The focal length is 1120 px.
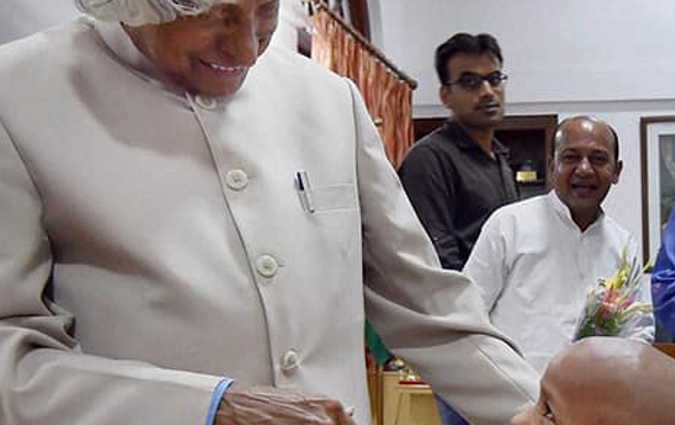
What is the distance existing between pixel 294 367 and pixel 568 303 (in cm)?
227

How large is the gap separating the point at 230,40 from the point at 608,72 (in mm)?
7663

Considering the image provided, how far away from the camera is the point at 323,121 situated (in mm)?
1334

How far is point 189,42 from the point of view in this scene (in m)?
1.19

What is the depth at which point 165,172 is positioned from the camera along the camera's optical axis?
3.88ft

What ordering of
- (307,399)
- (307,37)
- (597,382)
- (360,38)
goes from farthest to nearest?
(360,38) → (307,37) → (597,382) → (307,399)

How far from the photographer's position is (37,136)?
1.15 metres

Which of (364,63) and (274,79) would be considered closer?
(274,79)

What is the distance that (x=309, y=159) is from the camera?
1.29 meters

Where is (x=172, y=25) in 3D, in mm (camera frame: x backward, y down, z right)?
(-1187, -196, -174)

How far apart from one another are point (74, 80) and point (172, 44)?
11 centimetres

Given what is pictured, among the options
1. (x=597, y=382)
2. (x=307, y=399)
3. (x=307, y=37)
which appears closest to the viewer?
(x=307, y=399)

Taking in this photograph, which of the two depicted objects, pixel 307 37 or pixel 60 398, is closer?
pixel 60 398

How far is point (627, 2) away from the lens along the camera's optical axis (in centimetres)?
855

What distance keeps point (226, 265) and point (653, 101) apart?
7.74 m

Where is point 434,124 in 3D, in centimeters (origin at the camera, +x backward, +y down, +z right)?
(-872, -68, 74)

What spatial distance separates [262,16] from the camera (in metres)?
1.21

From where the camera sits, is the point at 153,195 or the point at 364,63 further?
the point at 364,63

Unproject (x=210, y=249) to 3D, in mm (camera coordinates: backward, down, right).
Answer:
(-1164, 39, -133)

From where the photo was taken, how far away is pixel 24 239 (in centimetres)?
112

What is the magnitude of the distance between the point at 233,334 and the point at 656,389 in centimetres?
47

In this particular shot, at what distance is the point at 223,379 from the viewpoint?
1.08m

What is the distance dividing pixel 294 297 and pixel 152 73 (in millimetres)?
298
